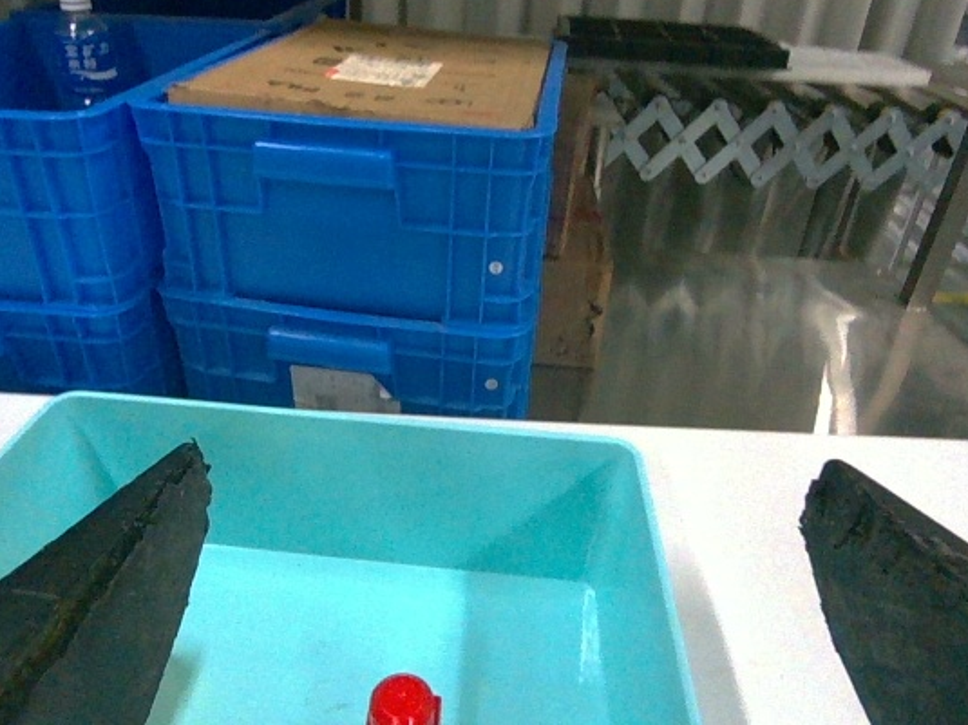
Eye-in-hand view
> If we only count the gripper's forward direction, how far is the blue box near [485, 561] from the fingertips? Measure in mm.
212 millimeters
